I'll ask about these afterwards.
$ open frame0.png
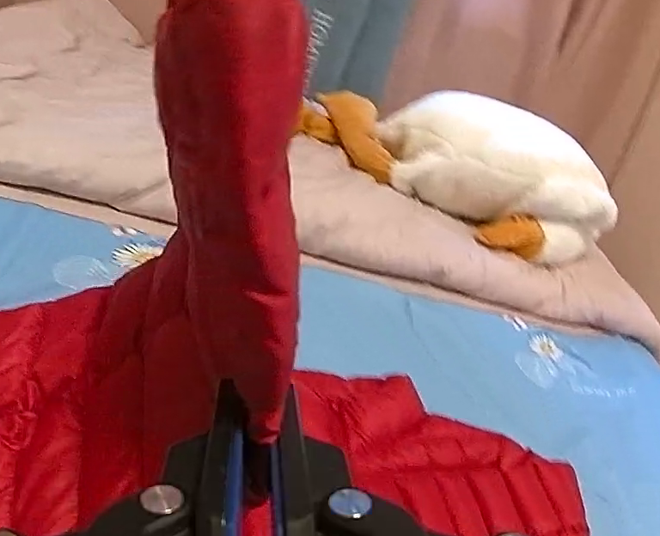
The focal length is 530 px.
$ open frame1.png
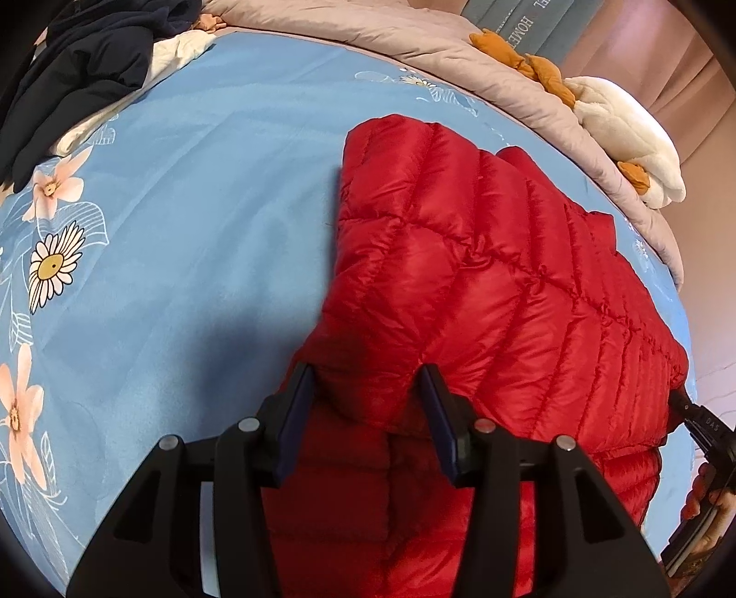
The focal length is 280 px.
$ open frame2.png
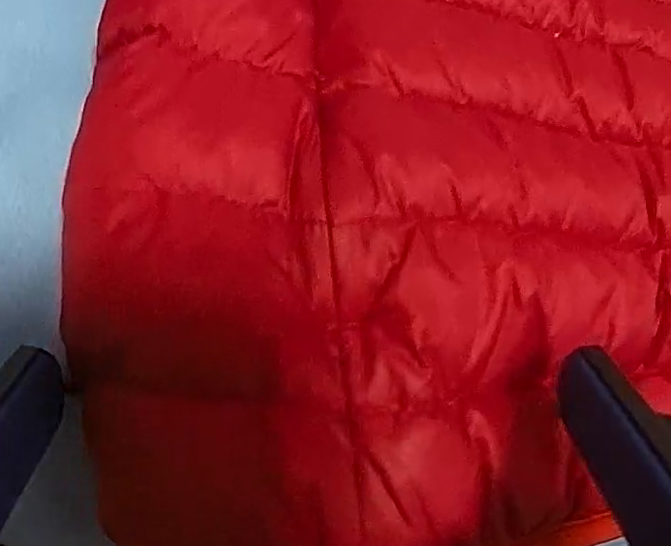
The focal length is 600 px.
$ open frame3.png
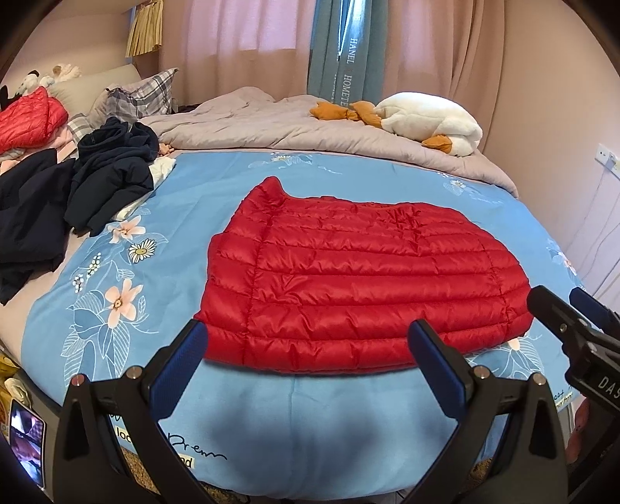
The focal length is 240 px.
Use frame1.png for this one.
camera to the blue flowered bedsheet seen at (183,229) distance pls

It's roughly 13.6 cm from the lens.

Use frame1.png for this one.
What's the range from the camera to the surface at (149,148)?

It's 15.2 cm away.

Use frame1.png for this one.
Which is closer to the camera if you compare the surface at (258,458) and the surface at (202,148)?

The surface at (258,458) sits closer.

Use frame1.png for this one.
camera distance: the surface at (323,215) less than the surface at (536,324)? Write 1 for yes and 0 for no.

0

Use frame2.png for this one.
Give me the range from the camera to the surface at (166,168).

The camera is 10.9 cm from the surface at (166,168).

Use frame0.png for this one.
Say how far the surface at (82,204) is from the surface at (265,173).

It comes to 62.2 cm.

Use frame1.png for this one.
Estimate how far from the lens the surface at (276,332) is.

Estimated at 13.0 cm.

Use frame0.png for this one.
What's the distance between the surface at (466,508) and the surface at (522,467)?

Approximately 8.1 cm.

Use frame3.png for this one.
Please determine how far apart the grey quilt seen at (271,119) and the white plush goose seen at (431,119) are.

Roughly 62.9 cm.

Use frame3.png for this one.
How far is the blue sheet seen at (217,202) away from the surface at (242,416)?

Approximately 41.2 cm.

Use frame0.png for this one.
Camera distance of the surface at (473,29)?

Somewhere near 130.8 cm.

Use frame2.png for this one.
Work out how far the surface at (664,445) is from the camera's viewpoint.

About 7.9 cm.

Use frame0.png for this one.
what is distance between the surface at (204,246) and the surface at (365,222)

Best guess: 66.7 cm.

